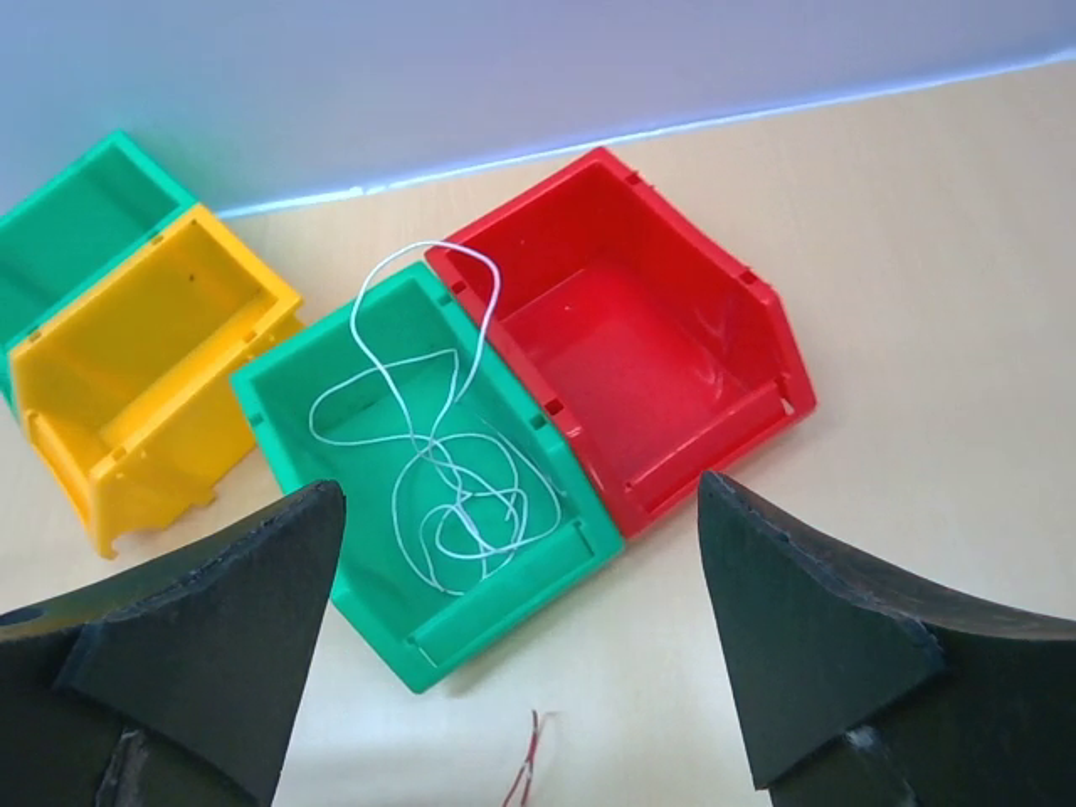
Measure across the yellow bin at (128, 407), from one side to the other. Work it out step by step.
Real span ≈ 13.2 cm
Edge pixels: (92, 287), (231, 465)
Span in pixels = √((231 - 92)² + (465 - 287)²) = 226 px
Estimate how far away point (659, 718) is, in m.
0.307
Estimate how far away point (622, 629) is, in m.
0.328
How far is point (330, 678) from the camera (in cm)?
34.3
